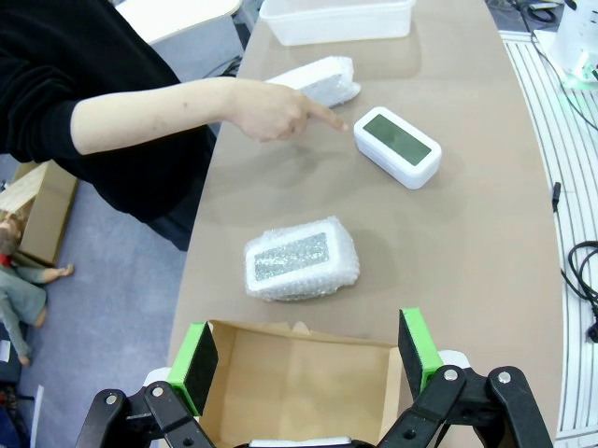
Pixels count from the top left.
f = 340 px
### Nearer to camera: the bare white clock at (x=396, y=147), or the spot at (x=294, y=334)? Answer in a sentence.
In the comparison between the bare white clock at (x=396, y=147) and the spot at (x=294, y=334), the closer to the camera is the spot at (x=294, y=334).

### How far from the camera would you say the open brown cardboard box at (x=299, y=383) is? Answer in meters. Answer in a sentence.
The camera sees the open brown cardboard box at (x=299, y=383) at a depth of 0.435 metres.

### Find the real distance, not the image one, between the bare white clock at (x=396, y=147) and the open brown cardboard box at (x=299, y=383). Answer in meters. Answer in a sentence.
The distance separating the bare white clock at (x=396, y=147) and the open brown cardboard box at (x=299, y=383) is roughly 0.366 metres.

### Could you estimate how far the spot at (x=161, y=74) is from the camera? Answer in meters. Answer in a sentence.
In this image, the depth of the spot at (x=161, y=74) is roughly 0.627 metres.

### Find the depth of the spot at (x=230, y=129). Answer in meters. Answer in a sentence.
From where the picture was taken, the spot at (x=230, y=129) is about 0.648 metres away.

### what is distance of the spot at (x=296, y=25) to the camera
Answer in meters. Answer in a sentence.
The distance from the camera to the spot at (x=296, y=25) is 0.617 metres.

